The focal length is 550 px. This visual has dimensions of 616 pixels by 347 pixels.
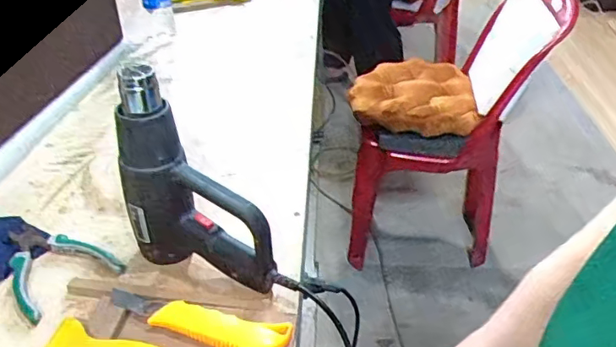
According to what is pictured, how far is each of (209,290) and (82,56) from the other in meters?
0.71

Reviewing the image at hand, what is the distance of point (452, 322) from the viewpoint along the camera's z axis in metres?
1.59

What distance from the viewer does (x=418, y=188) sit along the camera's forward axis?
81.26 inches

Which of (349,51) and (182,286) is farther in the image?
(349,51)

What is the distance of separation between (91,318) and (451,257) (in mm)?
1420

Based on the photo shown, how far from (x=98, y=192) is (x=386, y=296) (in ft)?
3.78

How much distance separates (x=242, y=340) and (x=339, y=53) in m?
2.18

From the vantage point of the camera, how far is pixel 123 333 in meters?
0.52

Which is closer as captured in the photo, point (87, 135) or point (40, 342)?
point (40, 342)

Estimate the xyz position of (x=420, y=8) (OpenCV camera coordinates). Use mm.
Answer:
(478, -704, 2338)

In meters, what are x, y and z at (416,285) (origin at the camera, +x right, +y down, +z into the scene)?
(0.342, 0.355, 1.733)

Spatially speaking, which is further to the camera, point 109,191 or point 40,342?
point 109,191

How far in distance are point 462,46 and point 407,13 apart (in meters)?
0.47

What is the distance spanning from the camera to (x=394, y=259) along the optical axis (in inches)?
72.20

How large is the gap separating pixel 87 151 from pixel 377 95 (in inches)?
35.81

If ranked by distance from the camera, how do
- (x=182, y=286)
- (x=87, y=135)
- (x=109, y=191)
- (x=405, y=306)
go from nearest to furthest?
1. (x=182, y=286)
2. (x=109, y=191)
3. (x=87, y=135)
4. (x=405, y=306)

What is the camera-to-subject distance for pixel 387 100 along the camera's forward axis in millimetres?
1527

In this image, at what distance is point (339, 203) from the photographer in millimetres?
2139

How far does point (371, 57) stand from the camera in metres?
2.89

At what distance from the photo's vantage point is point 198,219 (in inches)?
23.05

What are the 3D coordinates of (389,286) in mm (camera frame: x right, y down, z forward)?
(259, 358, 1730)

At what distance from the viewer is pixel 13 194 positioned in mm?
728

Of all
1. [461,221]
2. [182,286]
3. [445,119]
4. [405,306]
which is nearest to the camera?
[182,286]
